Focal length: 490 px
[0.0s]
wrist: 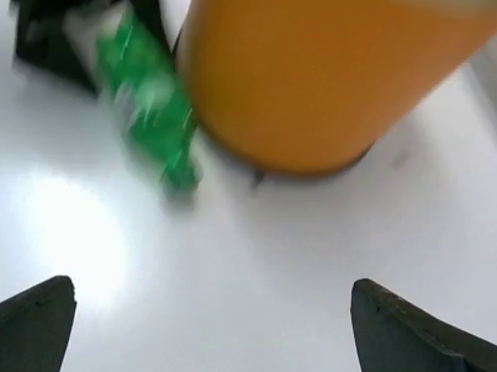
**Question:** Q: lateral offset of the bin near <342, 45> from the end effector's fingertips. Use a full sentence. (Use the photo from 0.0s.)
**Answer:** Taken left-right from the claw, the bin near <342, 45> is located 7.4 cm right.

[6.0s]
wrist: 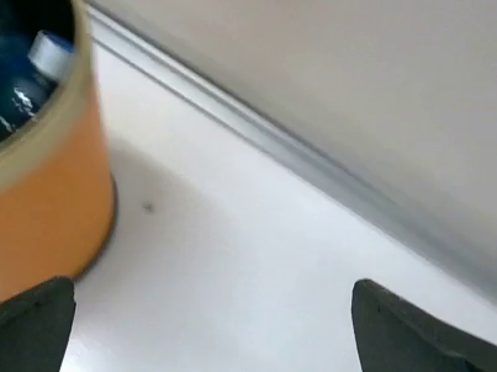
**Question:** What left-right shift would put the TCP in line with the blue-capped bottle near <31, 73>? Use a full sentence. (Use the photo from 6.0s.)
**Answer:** To be in line with the blue-capped bottle near <31, 73>, the fingertips should slide 15.0 cm left.

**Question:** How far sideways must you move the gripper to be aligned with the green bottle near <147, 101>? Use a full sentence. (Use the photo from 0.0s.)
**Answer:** The side-to-side move that centers the gripper on the green bottle near <147, 101> is 6.4 cm left.

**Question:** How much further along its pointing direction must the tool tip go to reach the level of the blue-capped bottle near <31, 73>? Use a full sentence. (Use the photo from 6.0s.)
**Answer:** Looking down the gripper's axis, the fingertips are behind the blue-capped bottle near <31, 73> by 24.9 cm.

